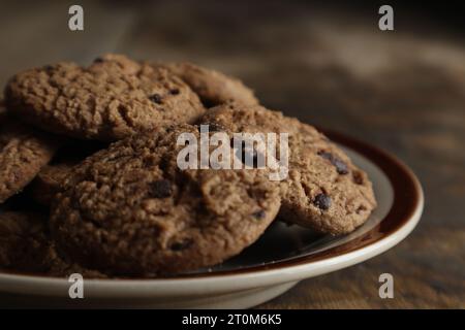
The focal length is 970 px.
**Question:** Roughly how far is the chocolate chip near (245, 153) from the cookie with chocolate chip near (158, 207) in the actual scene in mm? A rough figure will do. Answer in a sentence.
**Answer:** The straight-line distance between the chocolate chip near (245, 153) and the cookie with chocolate chip near (158, 207) is 30 mm.

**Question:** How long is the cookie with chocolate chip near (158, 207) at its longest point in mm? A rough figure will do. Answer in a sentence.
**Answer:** The estimated length of the cookie with chocolate chip near (158, 207) is 62 mm.

